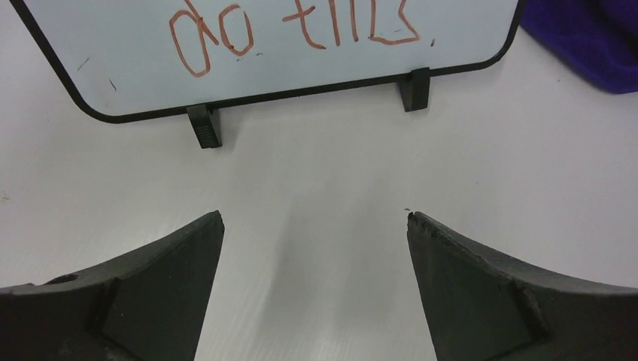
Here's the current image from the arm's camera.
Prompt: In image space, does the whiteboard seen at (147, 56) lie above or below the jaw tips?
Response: above

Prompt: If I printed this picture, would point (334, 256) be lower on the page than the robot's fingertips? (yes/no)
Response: yes

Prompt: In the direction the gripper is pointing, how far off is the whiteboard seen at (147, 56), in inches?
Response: 3.9 inches

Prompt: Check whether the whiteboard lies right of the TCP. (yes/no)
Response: no

